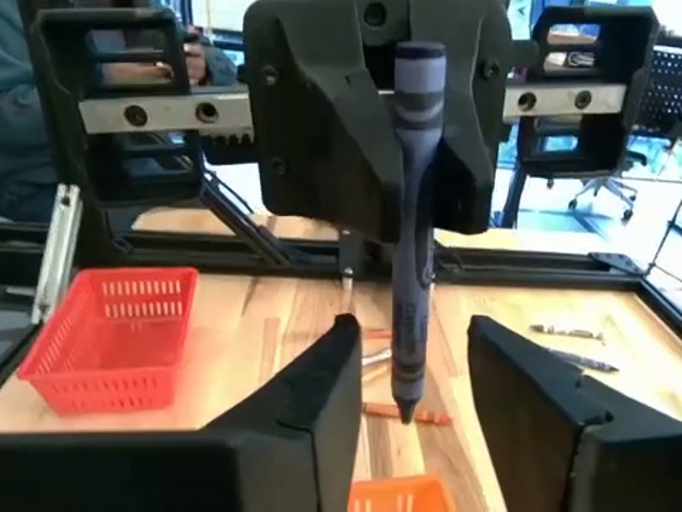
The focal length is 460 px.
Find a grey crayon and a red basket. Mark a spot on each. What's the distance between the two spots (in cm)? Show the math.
Grey crayon: pixel (418, 56), depth ≈ 8.8 cm
Red basket: pixel (74, 374), depth ≈ 34.7 cm
Difference in the image plane ≈ 27.1 cm
Depth difference = 34.7 - 8.8 = 25.9 cm
Distance = √(difference in the image plane² + depth difference²) = √(27.1² + 25.9²) = 37.5 cm
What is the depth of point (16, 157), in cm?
95.5
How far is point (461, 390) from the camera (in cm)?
45.6
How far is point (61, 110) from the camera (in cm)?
12.6
